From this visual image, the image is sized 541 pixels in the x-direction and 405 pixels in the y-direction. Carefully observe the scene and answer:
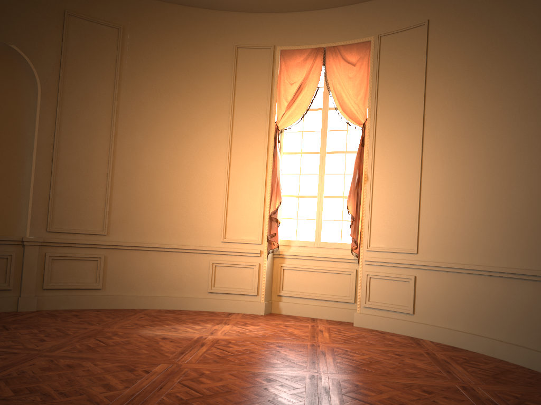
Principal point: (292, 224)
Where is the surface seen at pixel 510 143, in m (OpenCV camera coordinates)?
(2.16, -0.80, 4.64)

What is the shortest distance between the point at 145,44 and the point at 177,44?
17.1 inches

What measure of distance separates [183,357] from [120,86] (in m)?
4.06

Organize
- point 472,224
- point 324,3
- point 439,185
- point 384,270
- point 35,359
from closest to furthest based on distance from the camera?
point 35,359 → point 472,224 → point 439,185 → point 384,270 → point 324,3

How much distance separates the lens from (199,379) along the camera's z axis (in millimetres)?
3303

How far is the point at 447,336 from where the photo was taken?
5093mm

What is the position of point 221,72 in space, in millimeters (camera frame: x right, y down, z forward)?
(-1007, -2153, 6642)

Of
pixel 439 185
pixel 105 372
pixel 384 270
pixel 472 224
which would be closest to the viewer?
pixel 105 372

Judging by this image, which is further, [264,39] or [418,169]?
[264,39]

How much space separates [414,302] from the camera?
5487mm

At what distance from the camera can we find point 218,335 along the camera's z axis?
488cm

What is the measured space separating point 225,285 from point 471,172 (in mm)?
3515

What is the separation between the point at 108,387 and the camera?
9.86ft

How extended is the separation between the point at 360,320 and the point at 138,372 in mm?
3193

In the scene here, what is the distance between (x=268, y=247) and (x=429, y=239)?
220 centimetres

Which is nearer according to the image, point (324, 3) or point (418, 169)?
point (418, 169)

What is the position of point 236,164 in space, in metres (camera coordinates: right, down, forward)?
(-0.78, -0.84, 6.59)

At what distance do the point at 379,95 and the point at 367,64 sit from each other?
501mm

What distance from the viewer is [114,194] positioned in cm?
624

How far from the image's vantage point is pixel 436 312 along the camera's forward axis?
5.27 metres

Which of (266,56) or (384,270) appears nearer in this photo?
(384,270)

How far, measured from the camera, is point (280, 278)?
664 cm

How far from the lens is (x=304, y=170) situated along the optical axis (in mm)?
6638
